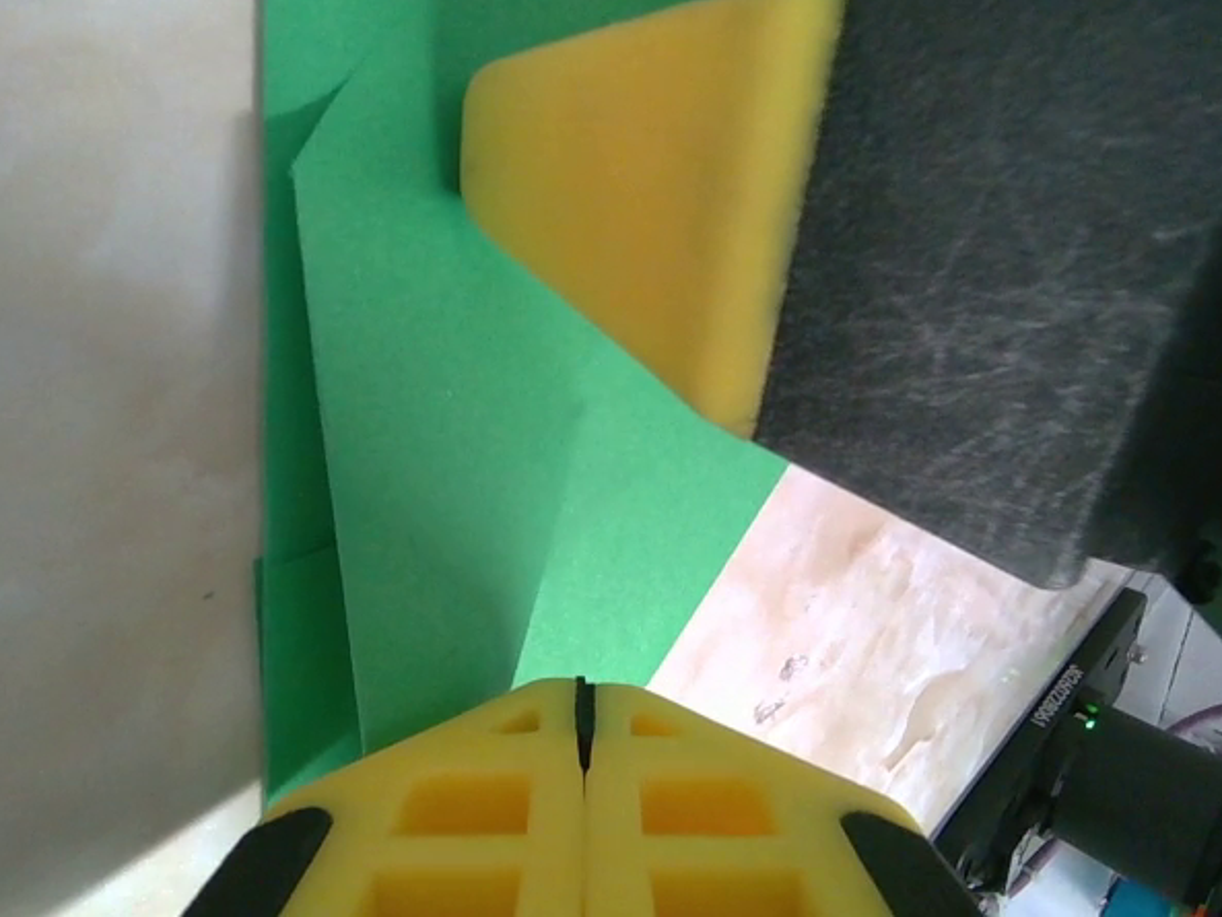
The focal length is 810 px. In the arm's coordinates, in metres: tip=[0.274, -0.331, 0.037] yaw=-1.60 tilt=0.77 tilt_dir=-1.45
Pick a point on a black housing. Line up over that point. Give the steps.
Black housing: pixel (1058, 742)
Where the gripper would land: (487, 654)
Error right in the image ≈ 0.283 m
Error up in the image ≈ -0.177 m
Image right, in the arm's axes = (cos(yaw), sin(yaw)) = (cos(-1.60), sin(-1.60)) = (-0.029, -1.000)
Image up, in the arm's axes = (-sin(yaw), cos(yaw)) = (1.000, -0.029)
Move = error right × image right + error up × image up = 0.283 × (-0.029, -1.000) + (-0.177) × (1.000, -0.029) = (-0.185, -0.278) m
New position = tip + move = (0.274, -0.331) + (-0.185, -0.278) = (0.089, -0.609) m
Length of the move = √((-0.185)² + (-0.278)²) = 0.334 m
Lined up already (within 0.02 m)? 0.334 ≥ 0.02, so no
